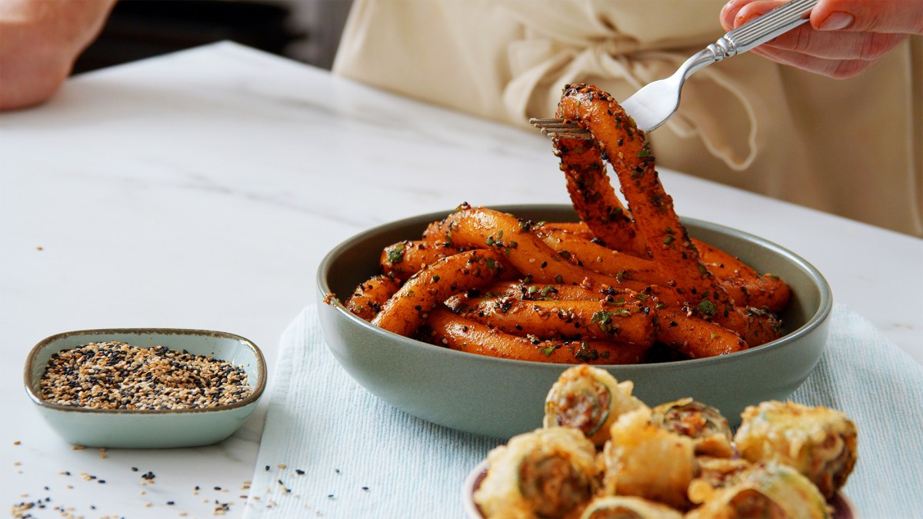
### Say which is more distant from the camera: the fried zucchini roll seen at column 539, row 476 or the fork tines. Reply in plain English.
The fork tines.

### I'm curious how long the sesame seed dish seen at column 144, row 386 is. Reply in plain English.
I'd put the sesame seed dish seen at column 144, row 386 at 4.0in.

### From where this photo was taken, how far away is the sesame seed dish seen at column 144, row 386? Reply in plain English.
Looks like 24.6in.

### Along its longest axis, how long is the green ceramic bowl seen at column 528, row 382? Reply in plain English.
Roughly 7.9in at its longest.

